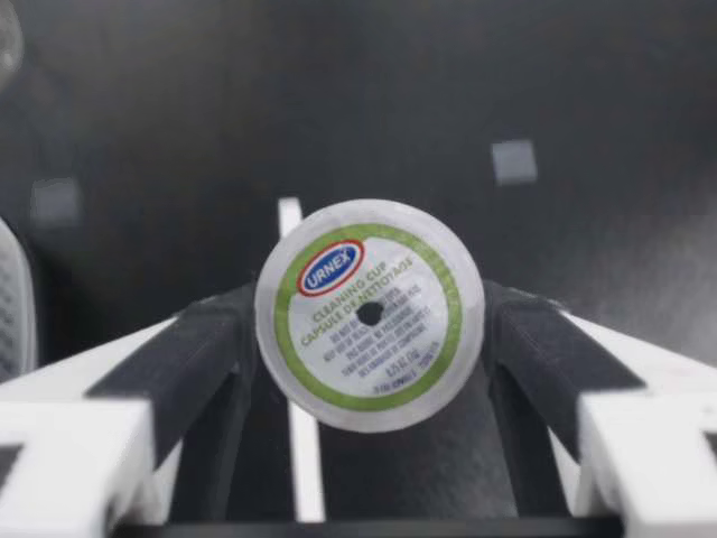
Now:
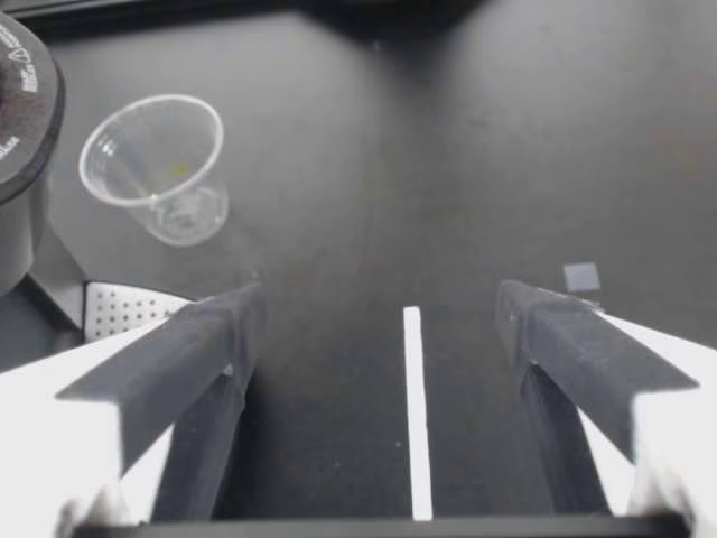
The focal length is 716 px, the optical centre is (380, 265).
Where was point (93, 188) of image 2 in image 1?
out of view
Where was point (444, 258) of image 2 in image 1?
[332, 128]
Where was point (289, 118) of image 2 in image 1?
out of view
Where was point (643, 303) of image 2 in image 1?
[590, 197]
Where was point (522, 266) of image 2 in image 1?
[437, 142]
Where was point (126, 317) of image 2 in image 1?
out of view
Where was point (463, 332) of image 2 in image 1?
hidden
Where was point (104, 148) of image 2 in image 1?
out of view
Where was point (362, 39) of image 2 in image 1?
out of view
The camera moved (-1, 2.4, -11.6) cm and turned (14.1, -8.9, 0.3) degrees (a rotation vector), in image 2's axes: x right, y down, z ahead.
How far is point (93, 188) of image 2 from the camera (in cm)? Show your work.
In image 1: out of view, so can't triangulate
Depth ~ 43.6 cm
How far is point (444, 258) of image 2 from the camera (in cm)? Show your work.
In image 1: (332, 128)
Lens distortion: small
Corrected for the turn = (332, 128) rotated by (-14.1, 8.9, -0.3) degrees = (444, 306)
Disparity in y = 306 - 258 = 48 px
Pixels from centre = 306 - 265 = 41 px
Depth = (focal length * move down - pixels from centre * move ahead) / disparity = (716 * 2.4 - 41 * (-11.6)) / 48 = (1718.4 - (-475.6)) / 48 = 2194 / 48 = 45.7 cm
